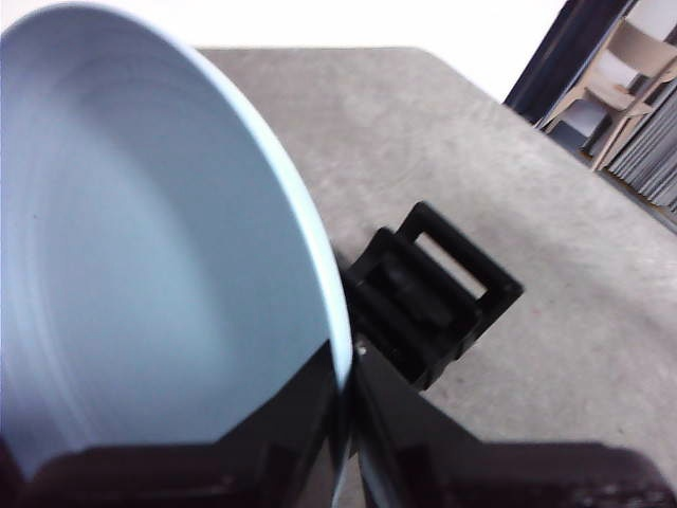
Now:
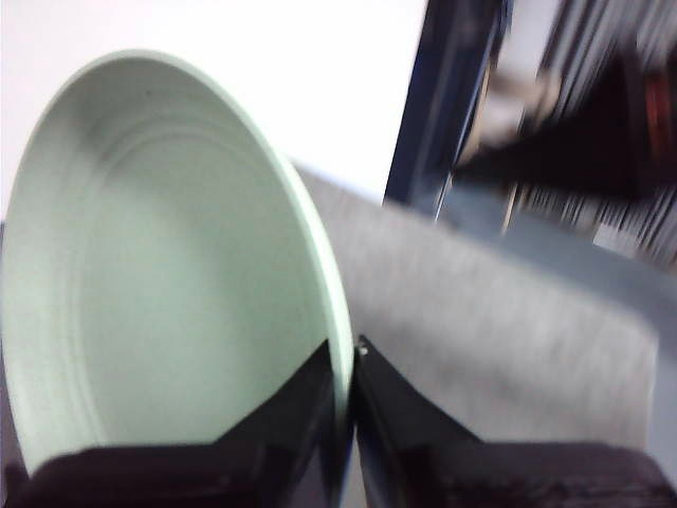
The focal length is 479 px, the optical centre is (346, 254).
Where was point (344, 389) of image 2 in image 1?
moved
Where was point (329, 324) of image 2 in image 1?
moved
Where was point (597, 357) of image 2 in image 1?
out of view
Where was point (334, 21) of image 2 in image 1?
out of view
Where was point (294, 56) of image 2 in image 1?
out of view
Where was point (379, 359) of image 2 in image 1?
on the gripper
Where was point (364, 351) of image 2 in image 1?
on the gripper
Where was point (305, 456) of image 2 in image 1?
on the gripper
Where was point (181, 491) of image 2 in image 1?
on the gripper
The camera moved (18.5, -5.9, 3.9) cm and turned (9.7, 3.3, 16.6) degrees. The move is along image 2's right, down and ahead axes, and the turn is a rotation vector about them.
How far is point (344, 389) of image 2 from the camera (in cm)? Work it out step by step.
In image 1: it moved, so can't triangulate
Estimated depth ≈ 11.1 cm
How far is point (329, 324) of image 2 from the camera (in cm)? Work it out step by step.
In image 1: it moved, so can't triangulate
Estimated depth ≈ 11.5 cm
